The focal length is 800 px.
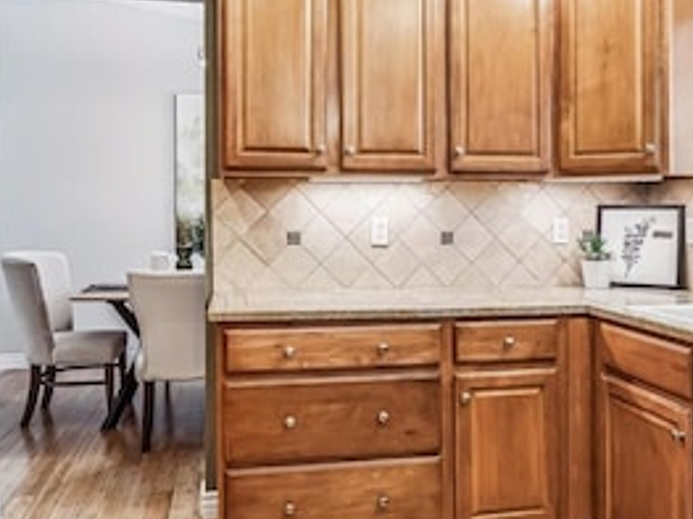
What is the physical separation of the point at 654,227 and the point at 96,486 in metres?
2.69

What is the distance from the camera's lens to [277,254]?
3233 millimetres

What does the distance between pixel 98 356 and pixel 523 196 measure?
2.55 metres

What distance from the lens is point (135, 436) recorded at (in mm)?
4510

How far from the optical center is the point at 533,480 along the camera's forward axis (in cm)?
281

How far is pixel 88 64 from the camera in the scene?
6224 millimetres

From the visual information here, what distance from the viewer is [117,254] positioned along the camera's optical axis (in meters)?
6.35

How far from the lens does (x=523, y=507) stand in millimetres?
2812

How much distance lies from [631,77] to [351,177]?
111 centimetres

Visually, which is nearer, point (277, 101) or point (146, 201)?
point (277, 101)

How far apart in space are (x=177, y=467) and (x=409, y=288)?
1.54 m

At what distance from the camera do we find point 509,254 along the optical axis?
340cm

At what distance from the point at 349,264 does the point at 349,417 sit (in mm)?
758

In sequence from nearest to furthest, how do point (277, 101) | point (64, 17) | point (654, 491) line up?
point (654, 491)
point (277, 101)
point (64, 17)

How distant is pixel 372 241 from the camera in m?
3.29

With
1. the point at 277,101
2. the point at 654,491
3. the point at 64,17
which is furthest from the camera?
the point at 64,17

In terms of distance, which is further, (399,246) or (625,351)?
(399,246)

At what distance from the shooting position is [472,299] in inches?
116

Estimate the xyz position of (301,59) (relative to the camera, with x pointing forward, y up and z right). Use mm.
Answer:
(2900, 747, -163)

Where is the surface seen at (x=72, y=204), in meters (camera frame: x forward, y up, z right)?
(6.26, 0.45, -2.13)

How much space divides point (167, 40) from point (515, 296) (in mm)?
4331

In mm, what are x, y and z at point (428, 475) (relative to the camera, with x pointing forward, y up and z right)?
(2757, -720, 280)

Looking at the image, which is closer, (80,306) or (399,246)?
(399,246)
